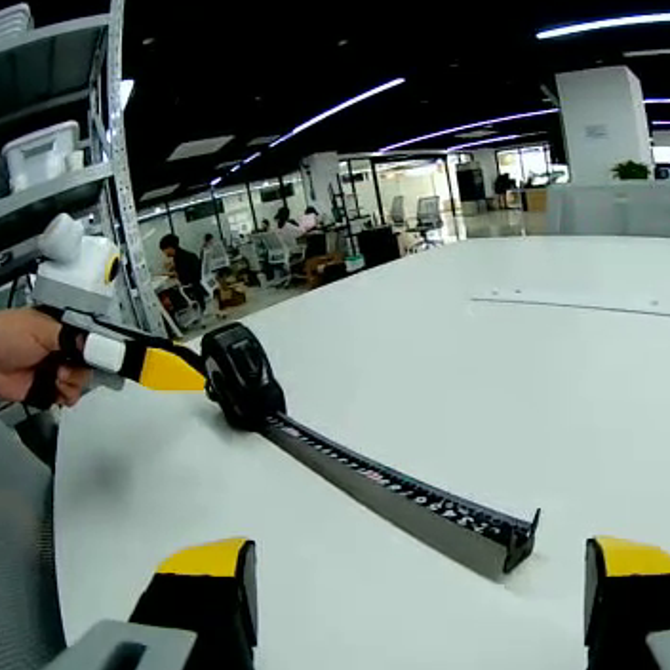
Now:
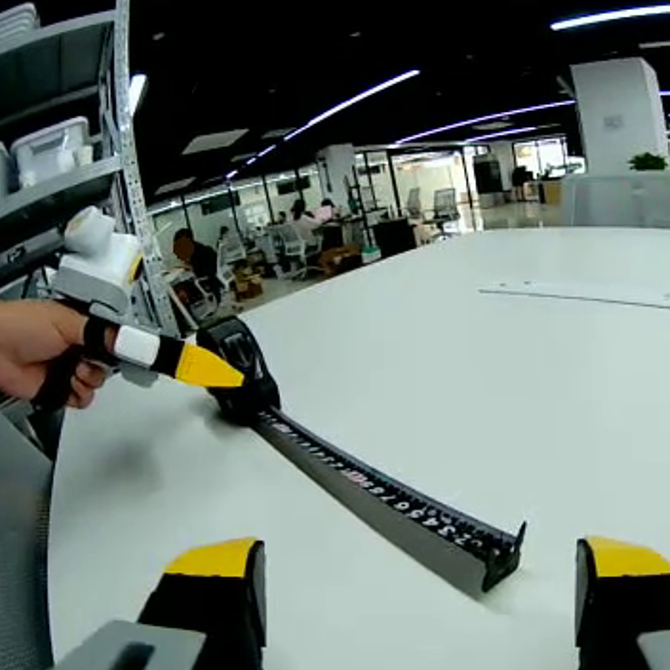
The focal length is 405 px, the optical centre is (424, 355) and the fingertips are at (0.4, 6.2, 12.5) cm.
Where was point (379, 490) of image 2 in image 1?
[396, 486]
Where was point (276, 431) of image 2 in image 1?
[286, 435]
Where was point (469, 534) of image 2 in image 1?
[487, 523]
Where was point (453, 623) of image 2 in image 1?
[466, 613]
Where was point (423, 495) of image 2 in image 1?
[440, 490]
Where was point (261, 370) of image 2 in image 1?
[267, 376]
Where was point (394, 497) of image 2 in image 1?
[412, 493]
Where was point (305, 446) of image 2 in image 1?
[317, 448]
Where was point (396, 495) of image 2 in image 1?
[414, 491]
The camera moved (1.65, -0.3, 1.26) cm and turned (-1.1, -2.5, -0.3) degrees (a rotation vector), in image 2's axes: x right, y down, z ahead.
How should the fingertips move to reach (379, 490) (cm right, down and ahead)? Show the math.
Match in image 1: (396, 486)
Lens distortion: small
Corrected for the turn = (396, 486) rotated by (1.1, 2.5, 0.3) degrees = (413, 477)
Disparity in x = 413 - 379 = 34 px
Pixels from centre = 413 - 424 = -11 px
Depth = (focal length × move right - pixels from centre × move ahead) / disparity = (405 × 1.65 - (-11) × 1.26) / 34 = (668.25 - (-13.86)) / 34 = 682.11 / 34 = 20.1 cm
Right of the camera ≈ -2.3 cm
Down from the camera ≈ 7.0 cm
From the fingertips = (right, down, depth) - fingertips = (-2.3, 7.0, 20.1) - (0.4, 6.2, 12.5) = (-2.7, 0.8, 7.6) cm
Between the fingers? no
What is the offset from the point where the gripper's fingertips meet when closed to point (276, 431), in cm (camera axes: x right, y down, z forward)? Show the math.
Match in image 1: (286, 435)
Lens distortion: small
Corrected for the turn = (286, 435) rotated by (1.1, 2.5, 0.3) degrees = (306, 425)
Disparity in x = 306 - 276 = 30 px
Pixels from centre = 306 - 424 = -118 px
Depth = (focal length × move right - pixels from centre × move ahead) / disparity = (405 × 1.65 - (-118) × 1.26) / 30 = (668.25 - (-148.68)) / 30 = 816.93 / 30 = 27.2 cm
Right of the camera ≈ -10.5 cm
Down from the camera ≈ 5.4 cm
From the fingertips = (right, down, depth) - fingertips = (-10.5, 5.4, 27.2) - (0.4, 6.2, 12.5) = (-10.9, -0.8, 14.7) cm
Between the fingers? no
